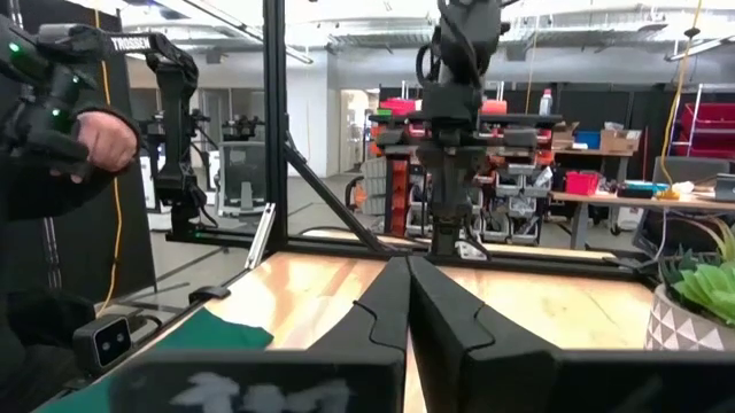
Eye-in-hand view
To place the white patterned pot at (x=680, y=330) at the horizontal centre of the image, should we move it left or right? left
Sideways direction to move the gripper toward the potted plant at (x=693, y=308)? right
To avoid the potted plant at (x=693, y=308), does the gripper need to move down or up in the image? up
